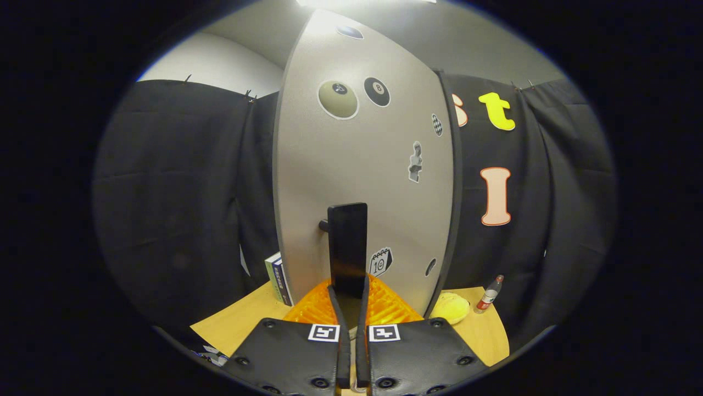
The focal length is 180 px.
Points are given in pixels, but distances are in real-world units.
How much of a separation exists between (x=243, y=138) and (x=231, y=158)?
5.00 inches

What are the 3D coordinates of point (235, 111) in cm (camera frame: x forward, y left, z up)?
(63.7, 60.9, 54.1)

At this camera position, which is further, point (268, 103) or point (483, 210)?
point (268, 103)

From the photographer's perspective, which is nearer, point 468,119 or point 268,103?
point 468,119

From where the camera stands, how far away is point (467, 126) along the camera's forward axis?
51.0cm

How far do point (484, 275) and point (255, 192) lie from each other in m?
1.082

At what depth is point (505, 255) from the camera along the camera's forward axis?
0.518 m

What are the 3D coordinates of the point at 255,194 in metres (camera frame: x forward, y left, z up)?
(0.727, 0.459, 0.053)

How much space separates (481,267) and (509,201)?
315mm

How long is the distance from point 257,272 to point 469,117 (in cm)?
124.7

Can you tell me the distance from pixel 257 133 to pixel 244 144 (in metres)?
0.087

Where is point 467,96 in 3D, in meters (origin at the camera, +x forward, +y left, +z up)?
(0.471, -0.433, 0.485)

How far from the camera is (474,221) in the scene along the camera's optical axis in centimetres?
55.2

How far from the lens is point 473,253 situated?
1.848 feet

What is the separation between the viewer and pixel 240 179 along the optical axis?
72.6 centimetres

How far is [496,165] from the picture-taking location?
49.8 centimetres

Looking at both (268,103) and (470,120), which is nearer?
(470,120)

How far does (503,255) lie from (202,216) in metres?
1.290

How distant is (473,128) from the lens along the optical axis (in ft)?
1.661

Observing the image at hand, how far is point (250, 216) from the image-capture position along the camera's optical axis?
29.17 inches

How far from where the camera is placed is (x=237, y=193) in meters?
0.738
